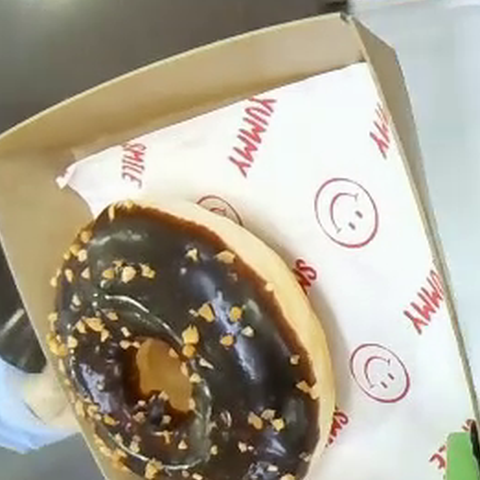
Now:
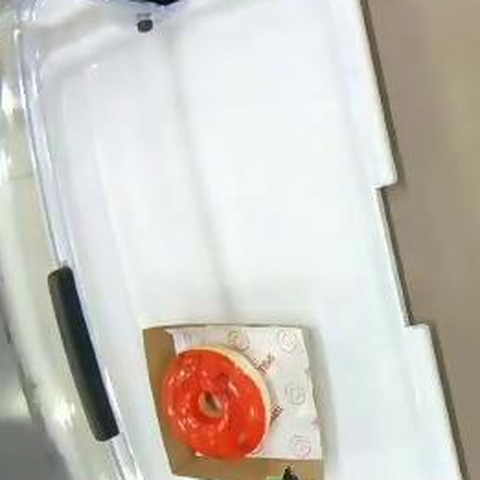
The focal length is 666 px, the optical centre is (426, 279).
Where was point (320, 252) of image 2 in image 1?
[479, 275]
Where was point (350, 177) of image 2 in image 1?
out of view
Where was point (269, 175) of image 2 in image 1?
[433, 199]
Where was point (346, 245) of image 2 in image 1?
out of view
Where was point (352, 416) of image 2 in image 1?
out of view
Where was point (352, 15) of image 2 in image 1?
out of view
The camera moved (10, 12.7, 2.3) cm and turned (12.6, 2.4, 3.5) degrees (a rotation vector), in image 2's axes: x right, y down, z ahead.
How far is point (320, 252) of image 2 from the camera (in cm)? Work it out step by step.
Same point in image 1: (479, 275)
Lens distortion: small
Corrected for the turn = (479, 275) rotated by (-12.6, -2.4, -3.5) degrees = (456, 421)
Parallax in y = 421 - 252 = 169 px
Pixels from centre = 421 - 279 = 142 px
Depth = (focal length · move down - pixels from centre · move ahead) / parallax = (666 · 12.7 - 142 · 2.3) / 169 = (8458.2 - 326.6) / 169 = 8131.6 / 169 = 48.1 cm
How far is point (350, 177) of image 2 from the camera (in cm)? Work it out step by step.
Same point in image 1: out of view, so can't triangulate
Depth ≈ 46.4 cm
